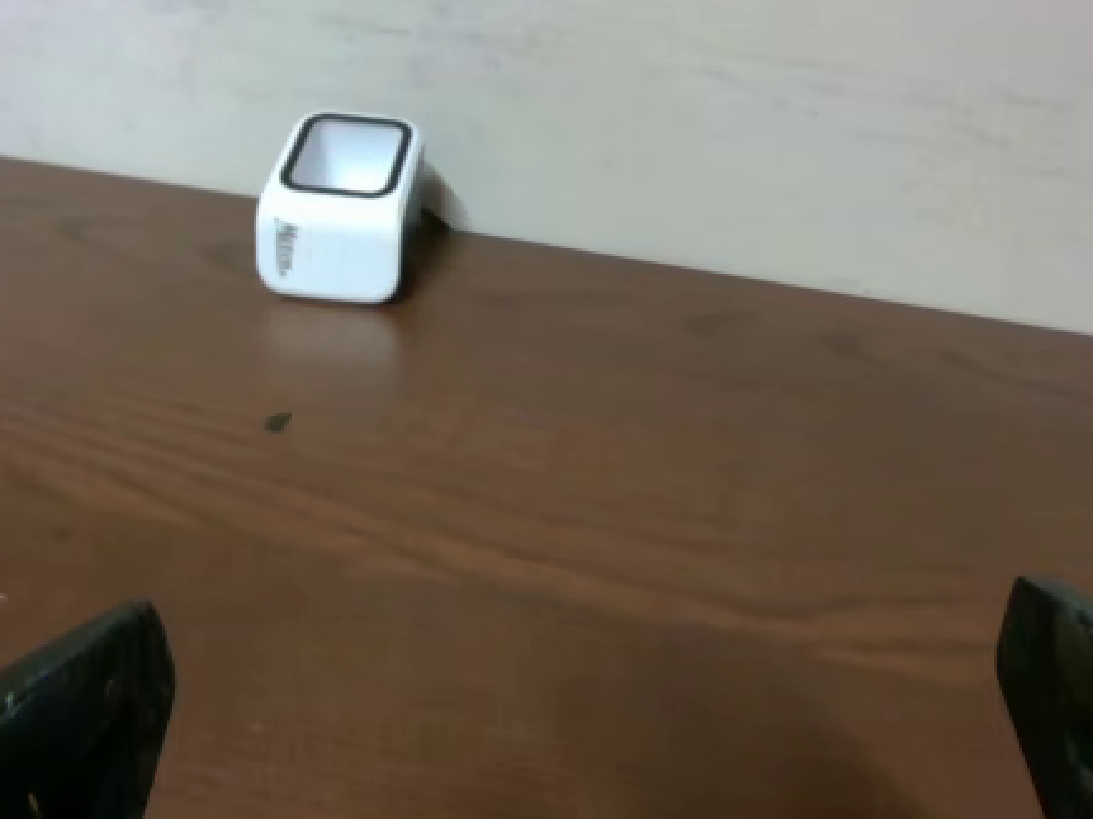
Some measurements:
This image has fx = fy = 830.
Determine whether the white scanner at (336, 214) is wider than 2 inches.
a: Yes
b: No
a: Yes
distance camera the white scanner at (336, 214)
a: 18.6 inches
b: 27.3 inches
a: 18.6 inches
